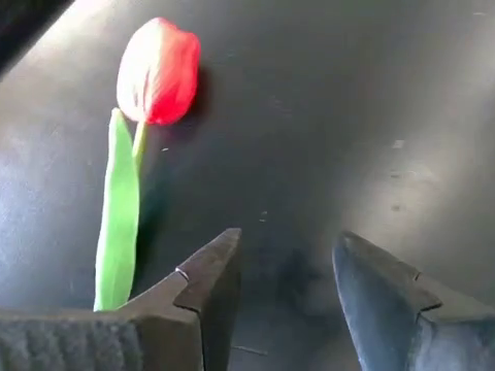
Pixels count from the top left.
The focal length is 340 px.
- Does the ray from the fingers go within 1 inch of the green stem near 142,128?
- Nope.
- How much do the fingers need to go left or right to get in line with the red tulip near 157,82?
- 2.2 inches to the left, approximately.
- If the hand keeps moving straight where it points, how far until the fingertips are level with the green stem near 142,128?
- Roughly 2.4 inches ahead of the tips.
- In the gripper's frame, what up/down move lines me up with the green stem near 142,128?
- The TCP, moving up or down in gripper coordinates to center on the green stem near 142,128, needs to go 1.1 inches up.
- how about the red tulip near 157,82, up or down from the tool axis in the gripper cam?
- Shift up, then it points at the red tulip near 157,82.
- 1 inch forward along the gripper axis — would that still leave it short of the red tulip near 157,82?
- Yep.
